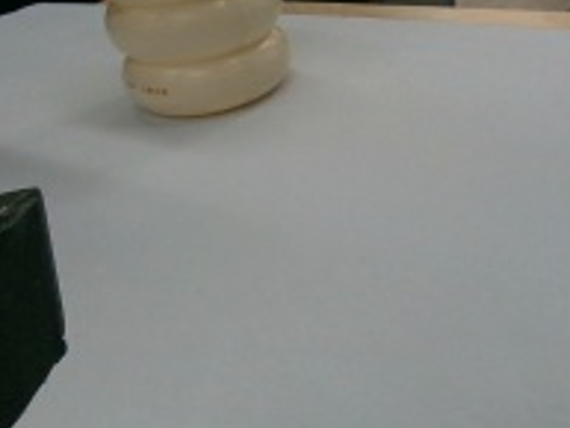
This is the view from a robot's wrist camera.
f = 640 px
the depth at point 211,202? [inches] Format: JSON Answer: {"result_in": 11.7}
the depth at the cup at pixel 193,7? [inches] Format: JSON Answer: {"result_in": 13.6}
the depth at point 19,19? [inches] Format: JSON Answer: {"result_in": 26.9}
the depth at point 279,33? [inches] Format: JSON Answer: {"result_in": 15.3}
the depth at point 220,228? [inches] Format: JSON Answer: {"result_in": 10.9}
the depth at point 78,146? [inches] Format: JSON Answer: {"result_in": 14.8}
